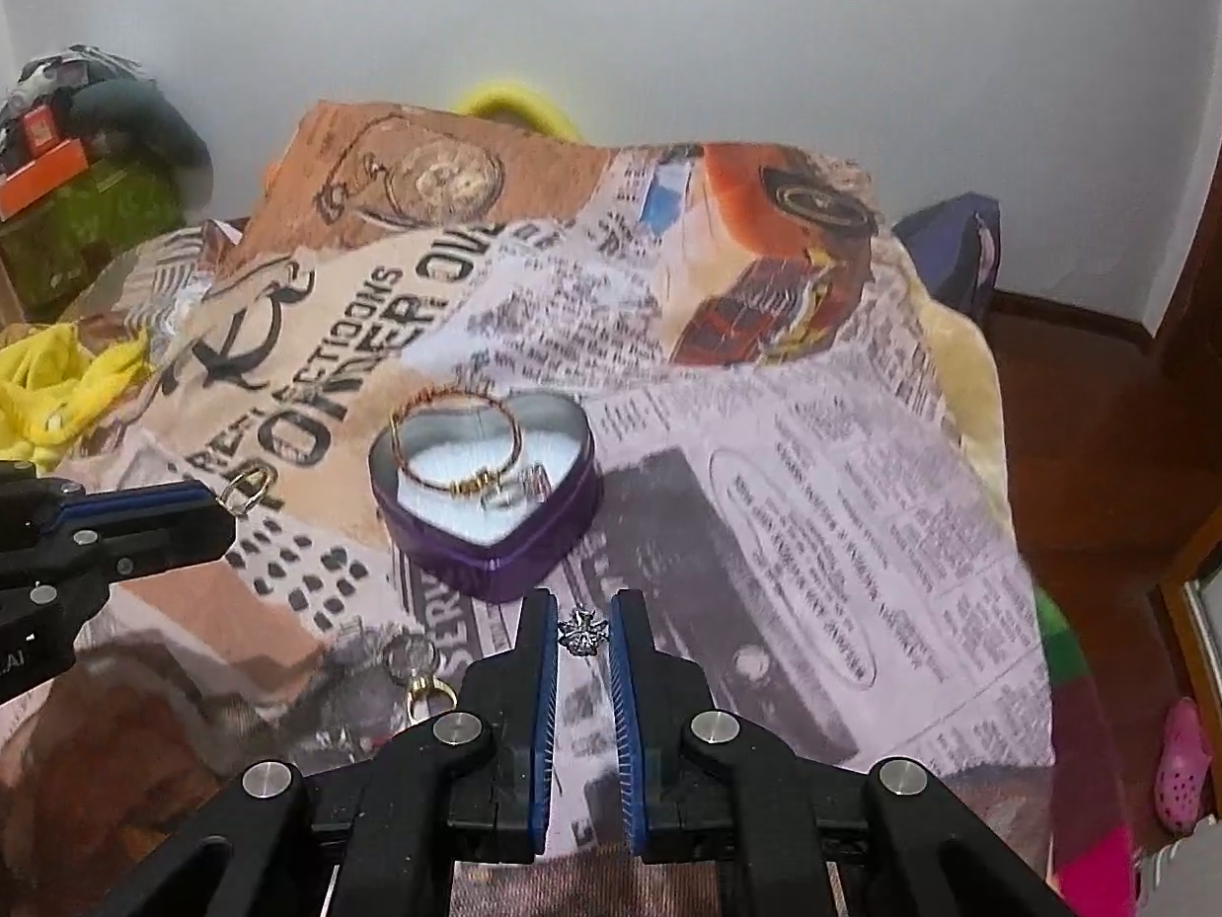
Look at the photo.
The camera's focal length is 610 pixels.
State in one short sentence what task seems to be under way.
Robot grippers seem to be putting jewellery into a heart-shaped box.
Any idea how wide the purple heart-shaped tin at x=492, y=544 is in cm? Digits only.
9.5
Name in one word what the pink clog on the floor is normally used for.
Walking
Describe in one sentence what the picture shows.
Two black grippers with blue-lined jaws reach over a newspaper-print cloth, where rings lie near an open purple heart-shaped box with a bracelet in it.
